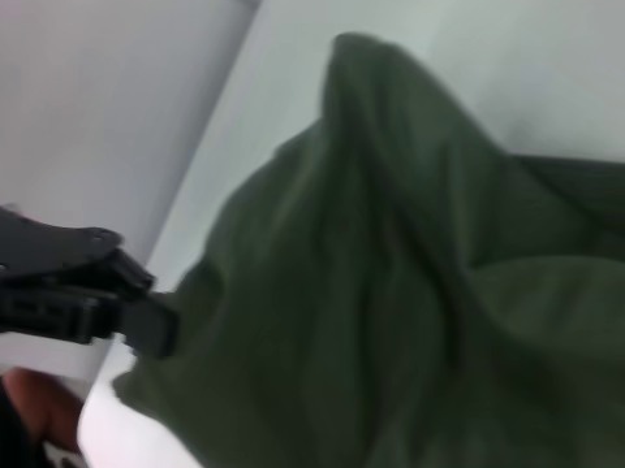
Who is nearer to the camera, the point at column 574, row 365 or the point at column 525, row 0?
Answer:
the point at column 574, row 365
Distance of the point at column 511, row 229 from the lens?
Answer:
36.5 cm
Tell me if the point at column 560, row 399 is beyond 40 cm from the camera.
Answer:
no
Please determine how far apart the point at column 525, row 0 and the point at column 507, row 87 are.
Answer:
5.3 cm
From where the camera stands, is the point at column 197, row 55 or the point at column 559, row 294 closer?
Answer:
the point at column 559, row 294
